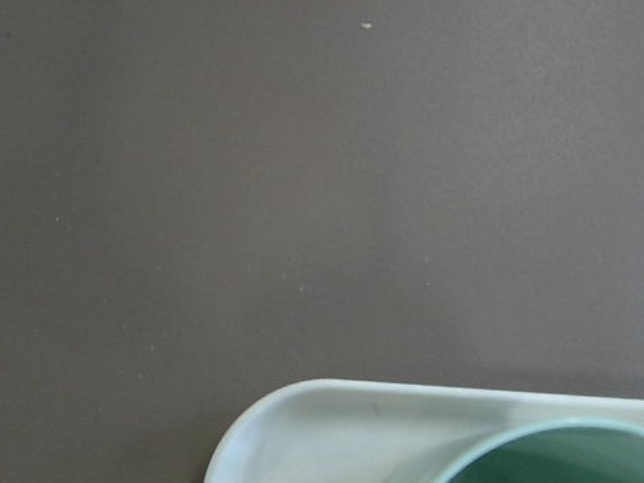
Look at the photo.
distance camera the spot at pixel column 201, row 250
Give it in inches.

8.4

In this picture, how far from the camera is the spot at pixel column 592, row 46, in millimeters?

242

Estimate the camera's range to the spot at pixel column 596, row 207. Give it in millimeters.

229

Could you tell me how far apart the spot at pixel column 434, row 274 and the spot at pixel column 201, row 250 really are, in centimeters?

7.5

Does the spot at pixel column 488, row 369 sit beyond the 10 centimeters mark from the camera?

Yep

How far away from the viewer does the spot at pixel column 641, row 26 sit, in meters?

0.246

